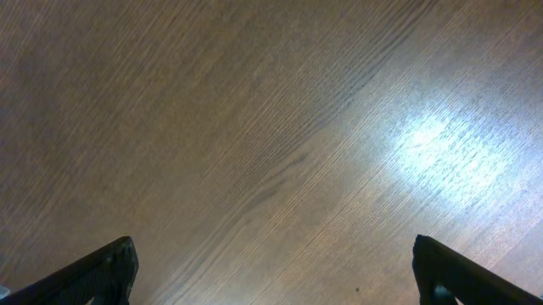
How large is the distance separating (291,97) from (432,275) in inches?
8.72

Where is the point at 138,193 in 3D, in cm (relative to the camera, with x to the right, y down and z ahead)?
(-13.9, 4.5, 29.3)

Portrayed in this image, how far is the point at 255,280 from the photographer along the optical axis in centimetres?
32.5

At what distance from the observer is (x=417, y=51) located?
27.7 cm

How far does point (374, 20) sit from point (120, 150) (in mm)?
287

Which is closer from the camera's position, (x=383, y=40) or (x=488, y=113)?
(x=383, y=40)

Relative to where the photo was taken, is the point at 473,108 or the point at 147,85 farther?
the point at 473,108

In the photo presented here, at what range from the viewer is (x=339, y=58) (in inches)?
10.80

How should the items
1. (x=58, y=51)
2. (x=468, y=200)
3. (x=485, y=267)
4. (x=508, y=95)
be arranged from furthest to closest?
(x=485, y=267) → (x=468, y=200) → (x=508, y=95) → (x=58, y=51)

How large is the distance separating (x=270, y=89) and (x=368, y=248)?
218 millimetres

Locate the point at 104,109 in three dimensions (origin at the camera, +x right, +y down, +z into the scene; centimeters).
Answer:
(-16.3, -4.2, 27.2)

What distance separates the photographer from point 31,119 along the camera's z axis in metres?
0.27

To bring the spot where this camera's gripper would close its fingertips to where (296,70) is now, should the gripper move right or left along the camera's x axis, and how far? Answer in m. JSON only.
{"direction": "right", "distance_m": 0.028}

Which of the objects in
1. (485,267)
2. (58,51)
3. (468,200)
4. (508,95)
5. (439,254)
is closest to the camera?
(439,254)

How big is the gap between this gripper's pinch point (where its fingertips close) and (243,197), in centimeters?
20.9

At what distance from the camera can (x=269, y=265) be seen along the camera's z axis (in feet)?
1.06

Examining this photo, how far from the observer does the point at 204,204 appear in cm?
30.0

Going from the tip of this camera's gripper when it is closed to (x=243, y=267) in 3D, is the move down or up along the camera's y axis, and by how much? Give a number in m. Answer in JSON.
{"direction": "down", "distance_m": 0.101}

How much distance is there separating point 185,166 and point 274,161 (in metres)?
0.09

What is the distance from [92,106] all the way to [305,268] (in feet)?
0.95

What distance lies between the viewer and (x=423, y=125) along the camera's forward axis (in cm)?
29.5

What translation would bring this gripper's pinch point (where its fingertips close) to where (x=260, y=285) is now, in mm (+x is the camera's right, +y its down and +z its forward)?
(-11, 126, 233)

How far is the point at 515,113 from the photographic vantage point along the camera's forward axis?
29.8 centimetres

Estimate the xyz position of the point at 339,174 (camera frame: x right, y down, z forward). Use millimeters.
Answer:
(77, 25, 302)

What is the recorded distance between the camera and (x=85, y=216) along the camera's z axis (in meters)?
0.29

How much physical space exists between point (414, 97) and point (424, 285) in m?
0.25

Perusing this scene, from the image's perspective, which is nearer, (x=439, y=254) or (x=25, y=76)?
(x=439, y=254)
